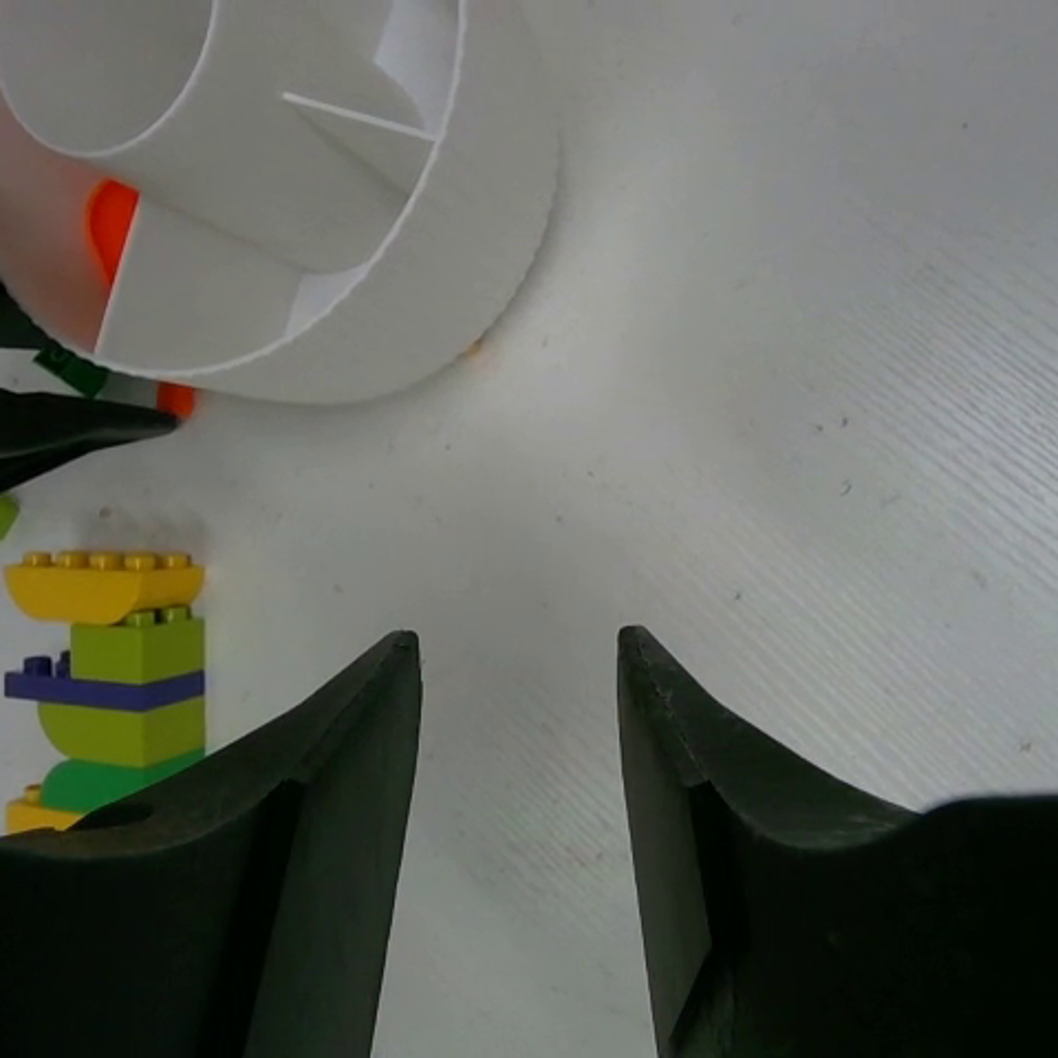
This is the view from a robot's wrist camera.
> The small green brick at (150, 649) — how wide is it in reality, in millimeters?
It measures about 24 mm.
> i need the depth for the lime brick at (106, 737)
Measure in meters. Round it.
0.30 m.
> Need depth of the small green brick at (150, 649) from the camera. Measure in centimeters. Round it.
It's roughly 30 cm from the lens.
